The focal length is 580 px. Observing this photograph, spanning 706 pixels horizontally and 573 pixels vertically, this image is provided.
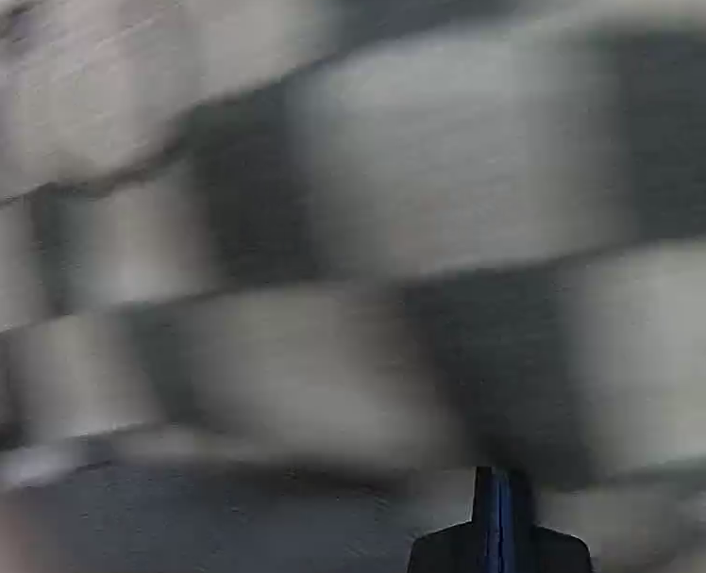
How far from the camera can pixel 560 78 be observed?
101mm

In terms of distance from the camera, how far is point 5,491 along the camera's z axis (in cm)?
22.5

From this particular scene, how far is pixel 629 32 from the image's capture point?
9.3 cm

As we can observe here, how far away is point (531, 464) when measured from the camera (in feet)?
0.401

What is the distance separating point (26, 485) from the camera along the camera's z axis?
0.218 m

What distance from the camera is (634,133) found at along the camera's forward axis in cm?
9.6

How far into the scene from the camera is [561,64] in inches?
3.95
